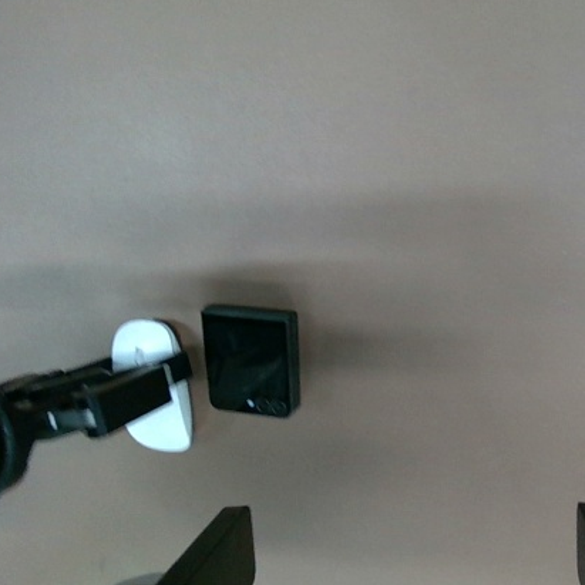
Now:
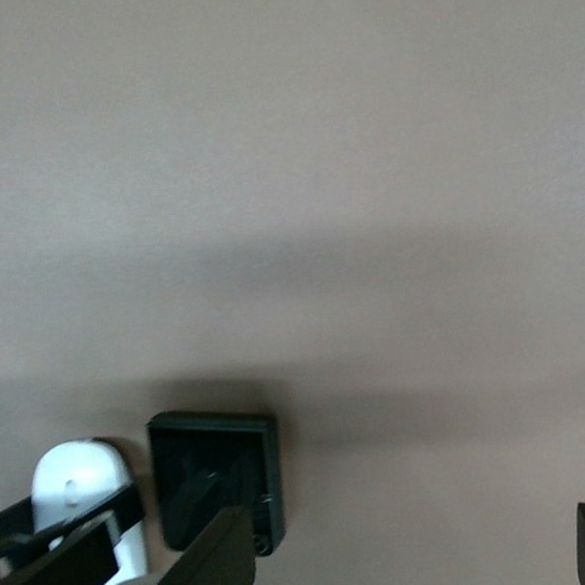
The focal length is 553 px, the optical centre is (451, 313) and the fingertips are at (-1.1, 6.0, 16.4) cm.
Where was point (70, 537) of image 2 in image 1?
[135, 373]
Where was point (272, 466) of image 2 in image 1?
[293, 348]
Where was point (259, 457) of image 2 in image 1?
[284, 339]
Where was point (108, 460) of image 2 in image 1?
[165, 334]
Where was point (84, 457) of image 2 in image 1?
[148, 331]
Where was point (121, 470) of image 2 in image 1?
[174, 342]
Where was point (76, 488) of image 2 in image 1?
[142, 352]
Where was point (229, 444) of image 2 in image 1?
[261, 328]
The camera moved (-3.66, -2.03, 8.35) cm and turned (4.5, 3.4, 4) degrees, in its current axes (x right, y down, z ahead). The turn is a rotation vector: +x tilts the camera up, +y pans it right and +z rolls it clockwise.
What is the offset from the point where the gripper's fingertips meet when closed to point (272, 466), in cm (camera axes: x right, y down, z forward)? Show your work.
Match in image 1: (293, 348)
Lens distortion: small
Corrected for the turn = (293, 348) rotated by (-4.5, -3.4, -4) degrees = (260, 405)
Disparity in y = 405 − 466 = -61 px
Pixels from centre = 405 − 313 = 92 px
Depth = (focal length × move down − pixels from centre × move ahead) ÷ disparity = (553 × (-2.03) − 92 × 8.35) ÷ (-61) = (-1122.59 − 768.2) ÷ (-61) = -1890.79 ÷ (-61) = 31.0 cm
Right of the camera = (x − centre x) × depth ÷ focal length = (272 − 451) × 31.0 ÷ 553 = -10.0 cm
Down from the camera = (y − centre y) × depth ÷ focal length = (466 − 313) × 31.0 ÷ 553 = 8.6 cm
From the fingertips = (right, down, depth) − fingertips = (-10.0, 8.6, 31.0) − (-1.1, 6.0, 16.4) = (-8.9, 2.6, 14.6) cm
Would closing now pinch that exact spot? no
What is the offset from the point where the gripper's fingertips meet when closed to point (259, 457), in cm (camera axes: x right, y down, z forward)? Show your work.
Match in image 1: (284, 339)
Lens distortion: small
Corrected for the turn = (284, 339) rotated by (-4.5, -3.4, -4) degrees = (250, 397)
Disparity in y = 397 − 457 = -60 px
Pixels from centre = 397 − 313 = 84 px
Depth = (focal length × move down − pixels from centre × move ahead) ÷ disparity = (553 × (-2.03) − 84 × 8.35) ÷ (-60) = (-1122.59 − 701.4) ÷ (-60) = -1823.99 ÷ (-60) = 30.4 cm
Right of the camera = (x − centre x) × depth ÷ focal length = (259 − 451) × 30.4 ÷ 553 = -10.6 cm
Down from the camera = (y − centre y) × depth ÷ focal length = (457 − 313) × 30.4 ÷ 553 = 7.9 cm
From the fingertips = (right, down, depth) − fingertips = (-10.6, 7.9, 30.4) − (-1.1, 6.0, 16.4) = (-9.5, 1.9, 14.0) cm
Would closing now pinch that exact spot? no
